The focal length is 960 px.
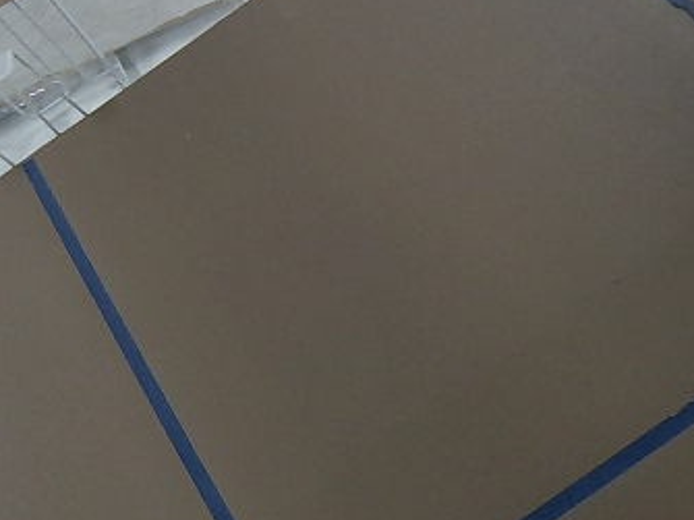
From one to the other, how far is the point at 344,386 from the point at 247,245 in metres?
0.115

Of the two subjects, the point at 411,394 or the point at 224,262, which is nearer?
the point at 411,394

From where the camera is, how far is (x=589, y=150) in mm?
583

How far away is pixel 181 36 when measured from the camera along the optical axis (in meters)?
0.819

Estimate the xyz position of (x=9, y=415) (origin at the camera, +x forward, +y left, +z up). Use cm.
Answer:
(60.5, 21.6, -9.9)

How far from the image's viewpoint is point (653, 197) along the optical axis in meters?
0.563

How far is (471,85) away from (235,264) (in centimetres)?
18.8

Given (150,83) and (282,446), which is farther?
(150,83)

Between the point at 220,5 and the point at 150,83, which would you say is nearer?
the point at 150,83

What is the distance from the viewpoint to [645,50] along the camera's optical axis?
59.9 centimetres

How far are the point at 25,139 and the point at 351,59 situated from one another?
326 mm

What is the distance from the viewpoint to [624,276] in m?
0.549

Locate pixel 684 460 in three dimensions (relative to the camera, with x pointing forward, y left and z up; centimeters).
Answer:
(50.5, -17.4, -10.4)

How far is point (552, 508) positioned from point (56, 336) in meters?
0.326

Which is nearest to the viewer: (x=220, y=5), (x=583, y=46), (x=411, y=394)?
(x=411, y=394)

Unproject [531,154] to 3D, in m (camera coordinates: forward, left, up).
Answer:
(0.590, -0.111, 0.064)

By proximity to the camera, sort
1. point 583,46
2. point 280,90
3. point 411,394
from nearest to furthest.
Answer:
point 411,394 < point 583,46 < point 280,90

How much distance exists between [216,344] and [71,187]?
0.166 metres

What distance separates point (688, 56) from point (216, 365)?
34.0cm

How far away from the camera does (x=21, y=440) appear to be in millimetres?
596

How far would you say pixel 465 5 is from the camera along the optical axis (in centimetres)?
64.2

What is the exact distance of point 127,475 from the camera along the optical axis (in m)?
0.572

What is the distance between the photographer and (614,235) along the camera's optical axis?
1.835 feet
